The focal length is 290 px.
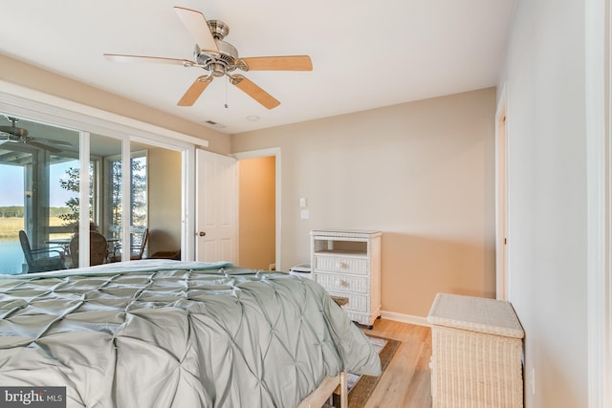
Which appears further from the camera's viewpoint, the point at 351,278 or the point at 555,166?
the point at 351,278

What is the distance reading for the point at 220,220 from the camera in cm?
425

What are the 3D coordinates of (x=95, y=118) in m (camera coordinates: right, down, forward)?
(-2.11, -0.86, 2.87)

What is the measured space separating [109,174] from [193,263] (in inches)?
70.9

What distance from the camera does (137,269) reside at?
1.81 m

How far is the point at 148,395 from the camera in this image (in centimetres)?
81

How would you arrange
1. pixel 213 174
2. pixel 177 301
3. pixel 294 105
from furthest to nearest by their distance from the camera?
pixel 213 174
pixel 294 105
pixel 177 301

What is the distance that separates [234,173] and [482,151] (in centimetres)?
335

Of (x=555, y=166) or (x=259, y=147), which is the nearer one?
(x=555, y=166)

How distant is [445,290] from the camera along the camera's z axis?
301 centimetres

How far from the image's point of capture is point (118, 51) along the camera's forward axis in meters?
2.25

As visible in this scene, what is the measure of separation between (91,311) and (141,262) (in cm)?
123

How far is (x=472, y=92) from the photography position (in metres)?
2.94

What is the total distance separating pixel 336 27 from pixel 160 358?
2.11 metres

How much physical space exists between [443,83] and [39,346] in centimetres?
327

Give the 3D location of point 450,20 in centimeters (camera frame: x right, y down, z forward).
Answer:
(96, -121, 190)

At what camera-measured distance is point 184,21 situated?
1.45m

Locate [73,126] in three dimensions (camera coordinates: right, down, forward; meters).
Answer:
(-2.24, -0.74, 2.76)

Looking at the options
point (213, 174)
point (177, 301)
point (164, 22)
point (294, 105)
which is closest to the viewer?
point (177, 301)

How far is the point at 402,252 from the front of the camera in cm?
326

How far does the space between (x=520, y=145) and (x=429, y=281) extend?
6.38 feet

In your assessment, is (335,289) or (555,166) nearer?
(555,166)

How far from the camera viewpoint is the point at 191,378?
0.88 meters
